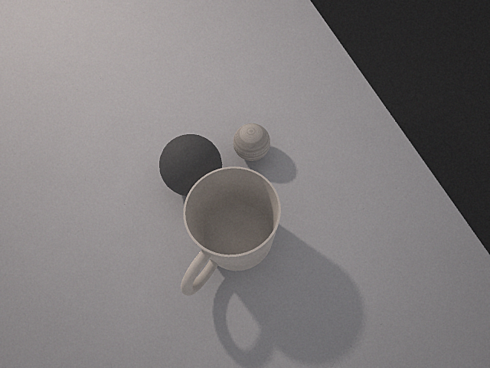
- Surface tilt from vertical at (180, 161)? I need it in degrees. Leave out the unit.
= 66
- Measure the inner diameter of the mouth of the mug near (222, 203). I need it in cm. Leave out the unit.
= 8.2
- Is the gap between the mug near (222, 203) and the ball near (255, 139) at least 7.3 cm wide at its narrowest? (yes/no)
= no
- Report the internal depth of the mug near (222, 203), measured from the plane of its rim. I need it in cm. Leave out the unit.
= 6.9
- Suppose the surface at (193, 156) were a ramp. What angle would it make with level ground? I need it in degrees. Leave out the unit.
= 22
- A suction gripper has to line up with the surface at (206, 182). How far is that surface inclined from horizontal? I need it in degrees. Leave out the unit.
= 85
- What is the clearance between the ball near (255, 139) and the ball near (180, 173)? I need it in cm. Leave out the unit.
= 2.1
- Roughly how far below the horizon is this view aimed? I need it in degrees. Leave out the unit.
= 62
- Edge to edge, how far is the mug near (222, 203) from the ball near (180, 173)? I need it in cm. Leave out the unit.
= 1.0
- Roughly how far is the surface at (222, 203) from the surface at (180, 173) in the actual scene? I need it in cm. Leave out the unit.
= 6.0
